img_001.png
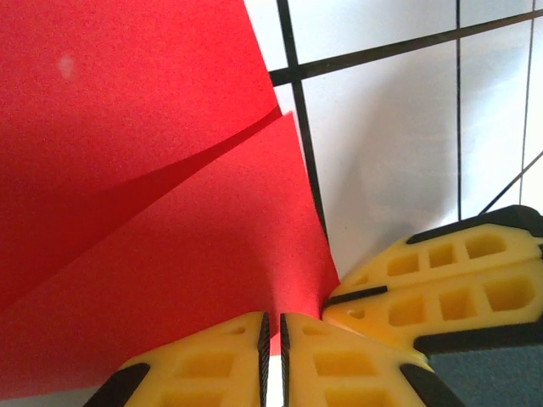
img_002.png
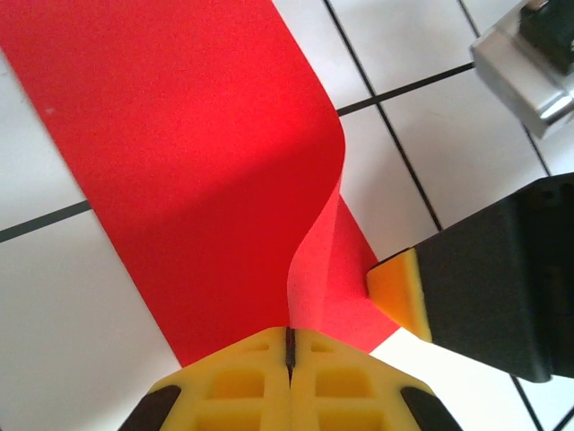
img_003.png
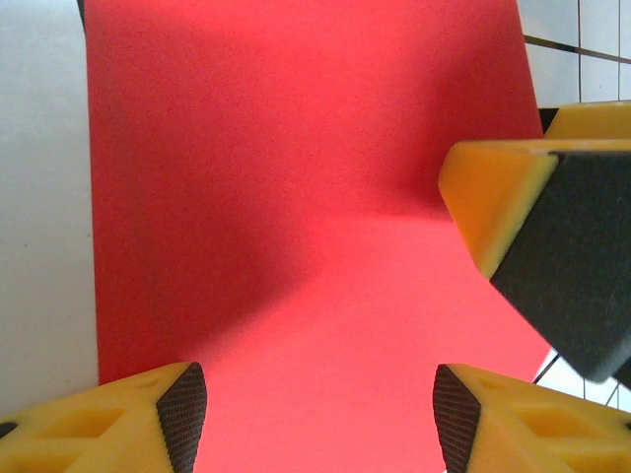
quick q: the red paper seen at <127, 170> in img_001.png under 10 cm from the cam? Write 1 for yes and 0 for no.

1

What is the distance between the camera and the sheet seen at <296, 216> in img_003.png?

From the lens, the sheet seen at <296, 216> in img_003.png is about 11.2 cm away.

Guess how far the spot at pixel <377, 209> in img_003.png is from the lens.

The distance from the camera to the spot at pixel <377, 209> in img_003.png is 13.2 cm.

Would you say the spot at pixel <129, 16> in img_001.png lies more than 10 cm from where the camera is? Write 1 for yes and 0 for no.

0

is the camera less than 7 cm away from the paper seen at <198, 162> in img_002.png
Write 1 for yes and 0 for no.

0

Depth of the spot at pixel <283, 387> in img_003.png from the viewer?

The spot at pixel <283, 387> in img_003.png sits 11.2 cm from the camera.

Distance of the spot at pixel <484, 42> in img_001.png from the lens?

In camera coordinates, the spot at pixel <484, 42> in img_001.png has a depth of 16.2 cm.

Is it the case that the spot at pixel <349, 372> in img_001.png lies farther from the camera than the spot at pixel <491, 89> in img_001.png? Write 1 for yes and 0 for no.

0

